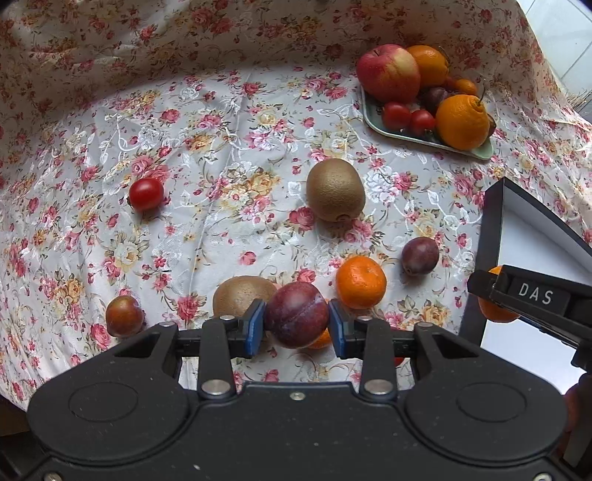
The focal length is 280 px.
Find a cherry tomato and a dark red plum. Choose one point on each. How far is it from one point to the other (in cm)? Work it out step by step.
Cherry tomato: at (146, 193), depth ≈ 22.8 cm
Dark red plum: at (296, 315), depth ≈ 12.9 cm
Gap across the image ≈ 16.2 cm
Depth gap = 22.8 − 12.9 = 9.9 cm
Straight-line distance = √(gap across the image² + depth gap²) = √(16.2² + 9.9²) = 19.0 cm
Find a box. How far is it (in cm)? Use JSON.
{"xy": [533, 226], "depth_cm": 26.1}
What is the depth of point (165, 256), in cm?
23.3
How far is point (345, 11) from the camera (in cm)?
25.0
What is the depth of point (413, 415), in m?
0.048
